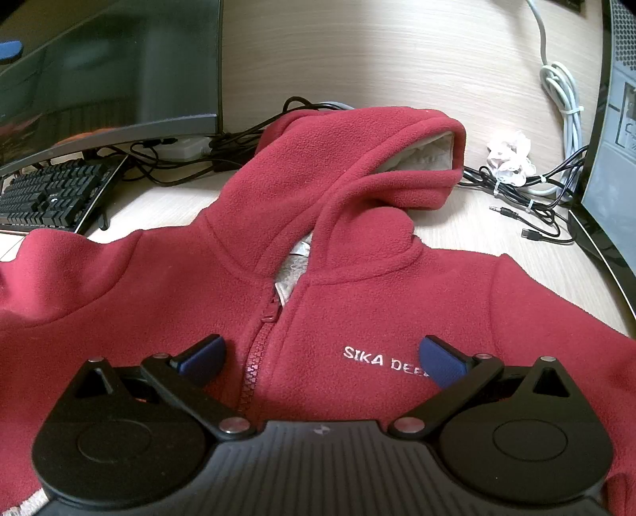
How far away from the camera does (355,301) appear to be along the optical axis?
0.15 metres

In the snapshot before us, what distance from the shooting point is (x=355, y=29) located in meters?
0.27

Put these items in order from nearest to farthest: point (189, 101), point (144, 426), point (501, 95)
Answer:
point (144, 426) → point (189, 101) → point (501, 95)

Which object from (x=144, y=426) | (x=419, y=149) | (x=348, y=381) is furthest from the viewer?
(x=419, y=149)

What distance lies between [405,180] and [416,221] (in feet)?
0.21

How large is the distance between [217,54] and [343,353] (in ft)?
0.71

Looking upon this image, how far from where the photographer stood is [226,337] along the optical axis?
13.6cm

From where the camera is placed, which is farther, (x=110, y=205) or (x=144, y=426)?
(x=110, y=205)

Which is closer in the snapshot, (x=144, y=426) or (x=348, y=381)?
(x=144, y=426)

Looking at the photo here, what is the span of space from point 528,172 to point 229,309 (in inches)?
14.26

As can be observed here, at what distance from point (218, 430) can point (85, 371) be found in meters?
0.05

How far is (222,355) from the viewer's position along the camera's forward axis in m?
0.12

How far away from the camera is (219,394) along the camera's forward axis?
0.11 m

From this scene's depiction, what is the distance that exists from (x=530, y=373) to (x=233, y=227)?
185mm

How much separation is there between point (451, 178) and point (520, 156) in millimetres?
159

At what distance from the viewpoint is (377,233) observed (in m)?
0.19

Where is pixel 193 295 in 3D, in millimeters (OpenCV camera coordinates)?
(-73, 12, 155)

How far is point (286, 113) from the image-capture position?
0.24 m

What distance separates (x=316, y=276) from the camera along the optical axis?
16.8 centimetres

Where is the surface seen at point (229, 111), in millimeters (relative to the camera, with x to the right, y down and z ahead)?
(-142, -241, 380)

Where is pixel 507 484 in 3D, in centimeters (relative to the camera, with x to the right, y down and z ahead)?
(3.3, 3.8, 3.5)

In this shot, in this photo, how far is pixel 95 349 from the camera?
12.3cm

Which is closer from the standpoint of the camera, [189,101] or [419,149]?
[189,101]
